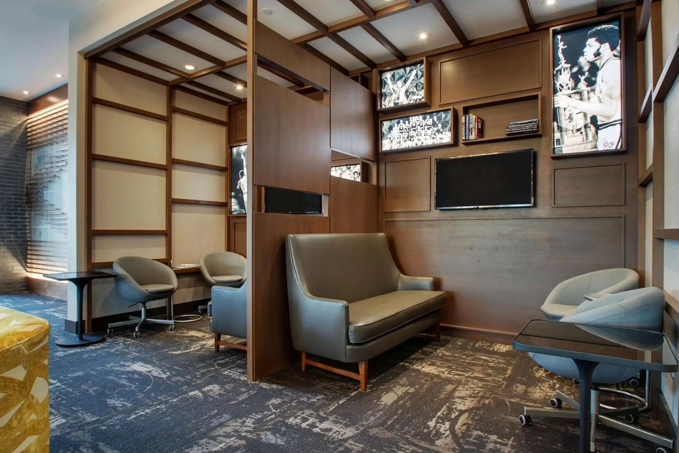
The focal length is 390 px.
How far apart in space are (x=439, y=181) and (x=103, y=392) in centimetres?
374

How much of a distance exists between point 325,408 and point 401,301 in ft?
4.47

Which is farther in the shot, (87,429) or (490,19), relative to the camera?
(490,19)

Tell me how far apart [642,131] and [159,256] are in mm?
5702

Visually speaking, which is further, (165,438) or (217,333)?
(217,333)

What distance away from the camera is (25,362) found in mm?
1246

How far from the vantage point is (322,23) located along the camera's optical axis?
13.0 feet

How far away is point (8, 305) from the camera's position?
19.6ft

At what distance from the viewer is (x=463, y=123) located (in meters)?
4.34

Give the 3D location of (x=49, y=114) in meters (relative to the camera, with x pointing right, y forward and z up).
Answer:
(-4.91, 6.56, 1.90)

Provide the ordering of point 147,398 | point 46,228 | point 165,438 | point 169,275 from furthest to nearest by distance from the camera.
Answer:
point 46,228 > point 169,275 > point 147,398 > point 165,438

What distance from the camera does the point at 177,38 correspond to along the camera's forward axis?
4.32m

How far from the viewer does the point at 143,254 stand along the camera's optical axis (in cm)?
523

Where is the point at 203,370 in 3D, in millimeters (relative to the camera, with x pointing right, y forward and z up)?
(-1142, 3250, -1208)

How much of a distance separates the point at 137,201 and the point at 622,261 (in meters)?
5.55

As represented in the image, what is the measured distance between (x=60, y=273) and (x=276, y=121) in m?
2.95

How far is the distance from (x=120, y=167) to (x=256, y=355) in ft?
11.0

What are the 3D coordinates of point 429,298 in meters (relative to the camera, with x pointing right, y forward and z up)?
(0.90, 3.88, -0.72)

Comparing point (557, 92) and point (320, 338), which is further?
point (557, 92)

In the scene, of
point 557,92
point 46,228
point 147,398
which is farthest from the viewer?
point 46,228

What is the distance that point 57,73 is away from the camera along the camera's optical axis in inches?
229

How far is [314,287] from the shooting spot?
10.8 ft

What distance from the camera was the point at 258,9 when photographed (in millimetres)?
3760
